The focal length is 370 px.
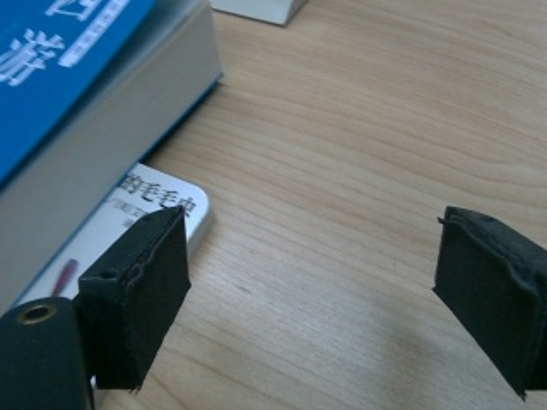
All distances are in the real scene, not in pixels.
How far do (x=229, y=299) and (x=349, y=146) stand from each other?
8.3 centimetres

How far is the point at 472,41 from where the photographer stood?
193 millimetres

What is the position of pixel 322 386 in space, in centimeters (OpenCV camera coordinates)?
(1.5, 5.6, 11.3)

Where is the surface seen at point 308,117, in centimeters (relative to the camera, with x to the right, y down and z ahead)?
(1.6, -4.1, 17.2)

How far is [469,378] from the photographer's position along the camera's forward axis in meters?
0.11

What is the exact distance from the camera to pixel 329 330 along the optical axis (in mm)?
122

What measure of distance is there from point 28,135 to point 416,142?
5.64 inches

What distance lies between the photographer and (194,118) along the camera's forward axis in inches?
6.98

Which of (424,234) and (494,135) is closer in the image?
(424,234)

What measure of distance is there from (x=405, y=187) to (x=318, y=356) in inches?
2.92

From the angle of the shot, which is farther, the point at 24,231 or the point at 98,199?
the point at 98,199

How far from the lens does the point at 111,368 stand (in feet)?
0.21

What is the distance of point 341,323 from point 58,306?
0.09 meters

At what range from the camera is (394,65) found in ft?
0.61

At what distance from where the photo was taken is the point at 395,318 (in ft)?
0.40

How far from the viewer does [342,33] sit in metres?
0.20

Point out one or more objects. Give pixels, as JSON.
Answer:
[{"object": "smaller white book", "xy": [144, 212]}]

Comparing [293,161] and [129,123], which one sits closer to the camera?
[129,123]
